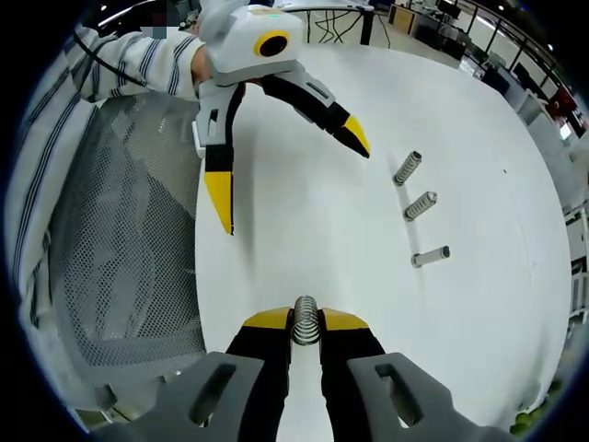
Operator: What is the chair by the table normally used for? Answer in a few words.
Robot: Sitting on
Operator: The spring at (306, 319) — depth? Use centimetres.
Robot: 10.5 cm
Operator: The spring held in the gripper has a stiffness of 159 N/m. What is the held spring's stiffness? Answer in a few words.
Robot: 159 N/m
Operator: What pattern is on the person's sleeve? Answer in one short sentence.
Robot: The sleeve is white with dark stripes.
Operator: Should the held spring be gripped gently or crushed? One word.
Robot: Gently
